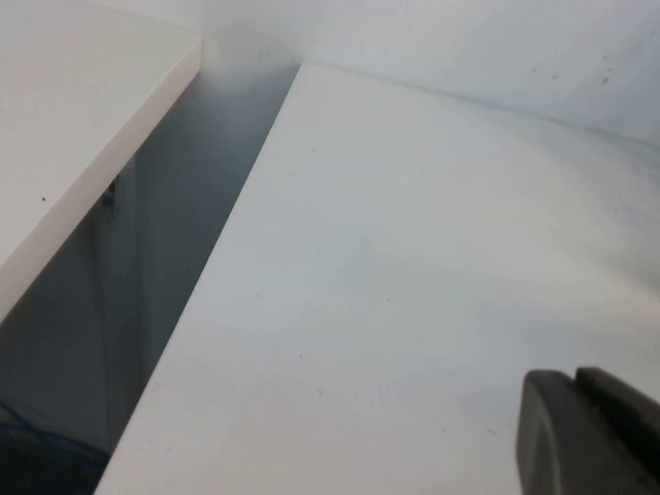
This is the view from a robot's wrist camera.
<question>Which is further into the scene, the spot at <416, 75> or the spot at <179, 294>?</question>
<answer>the spot at <179, 294></answer>
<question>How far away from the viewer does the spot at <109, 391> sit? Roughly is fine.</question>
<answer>about 738 mm</answer>
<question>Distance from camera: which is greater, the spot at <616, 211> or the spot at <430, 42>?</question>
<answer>the spot at <430, 42></answer>
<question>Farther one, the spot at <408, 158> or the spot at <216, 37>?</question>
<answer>the spot at <216, 37></answer>
